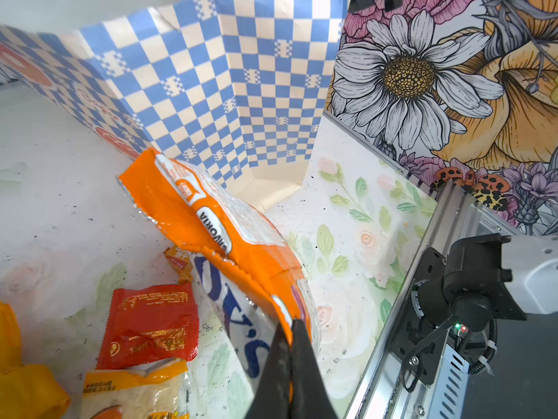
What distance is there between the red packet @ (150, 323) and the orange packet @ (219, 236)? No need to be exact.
It's about 24 centimetres.
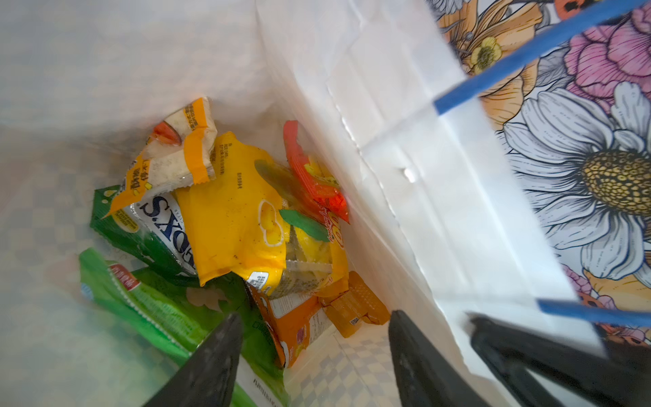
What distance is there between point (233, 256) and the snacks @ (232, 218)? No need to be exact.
It's about 3 centimetres.
